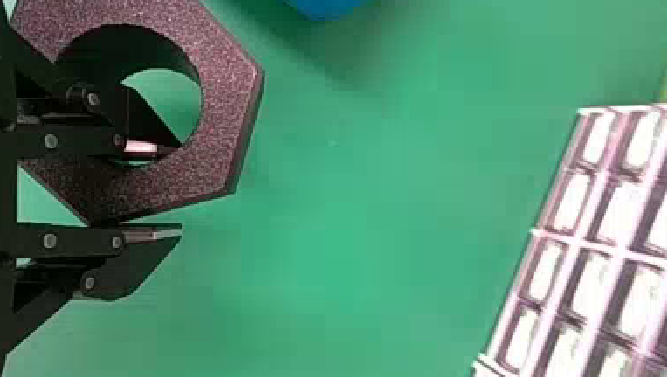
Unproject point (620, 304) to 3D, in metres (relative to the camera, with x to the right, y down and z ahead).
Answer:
(0.266, 0.108, 0.345)

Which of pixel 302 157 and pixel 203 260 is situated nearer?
pixel 203 260

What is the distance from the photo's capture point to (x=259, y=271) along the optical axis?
300 millimetres

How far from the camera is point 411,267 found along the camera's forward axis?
370 millimetres

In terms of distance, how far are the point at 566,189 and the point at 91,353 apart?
18.67 inches

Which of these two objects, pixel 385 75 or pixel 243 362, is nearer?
pixel 243 362

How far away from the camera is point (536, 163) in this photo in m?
0.432

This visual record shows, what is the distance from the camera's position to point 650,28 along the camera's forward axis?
500 millimetres

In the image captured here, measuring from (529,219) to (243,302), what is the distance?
0.338 meters

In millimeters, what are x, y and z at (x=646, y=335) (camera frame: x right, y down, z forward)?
(270, 127, 320)

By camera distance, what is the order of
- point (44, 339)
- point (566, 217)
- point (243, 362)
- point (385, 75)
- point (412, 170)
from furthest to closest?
point (566, 217) > point (412, 170) > point (385, 75) > point (243, 362) > point (44, 339)

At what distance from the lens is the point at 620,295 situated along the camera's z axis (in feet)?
1.141

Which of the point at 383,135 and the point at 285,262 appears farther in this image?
the point at 383,135

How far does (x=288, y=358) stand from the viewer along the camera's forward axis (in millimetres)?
323

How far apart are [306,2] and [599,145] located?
1.180ft

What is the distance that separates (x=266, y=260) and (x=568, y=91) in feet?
1.303

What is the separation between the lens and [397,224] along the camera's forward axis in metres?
0.355

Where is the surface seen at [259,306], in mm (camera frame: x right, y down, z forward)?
(-60, 96, 305)

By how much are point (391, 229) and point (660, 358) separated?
246 millimetres

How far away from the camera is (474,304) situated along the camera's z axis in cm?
41.7

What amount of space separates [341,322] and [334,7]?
25.9cm

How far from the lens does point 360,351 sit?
14.04 inches

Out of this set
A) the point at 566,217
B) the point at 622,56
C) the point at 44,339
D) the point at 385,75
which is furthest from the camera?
the point at 622,56
